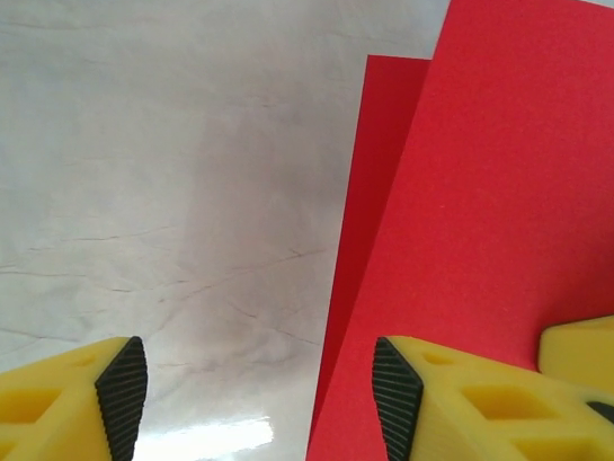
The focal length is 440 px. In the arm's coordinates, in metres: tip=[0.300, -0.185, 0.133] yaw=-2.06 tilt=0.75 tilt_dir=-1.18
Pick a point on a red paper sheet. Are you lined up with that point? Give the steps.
Red paper sheet: pixel (498, 246)
Going straight down, the gripper lands at: (122, 295)
Offset right in the picture: about 0.075 m
Offset up in the picture: about 0.023 m
Picture right, in the arm's axes = (cos(yaw), sin(yaw)) = (cos(-2.06), sin(-2.06)) = (-0.470, -0.883)
Picture up, in the arm's axes = (-sin(yaw), cos(yaw)) = (0.883, -0.470)
Move = offset right * picture right + offset up * picture up = 0.075 * (-0.470, -0.883) + 0.023 * (0.883, -0.470) = (-0.015, -0.077) m
Target = tip + move = (0.300, -0.185) + (-0.015, -0.077) = (0.285, -0.262) m
Length of the move = sqrt((-0.015)^2 + (-0.077)^2) = 0.078 m
Lined up (within 0.02 m)? 0.078 >= 0.02, so no
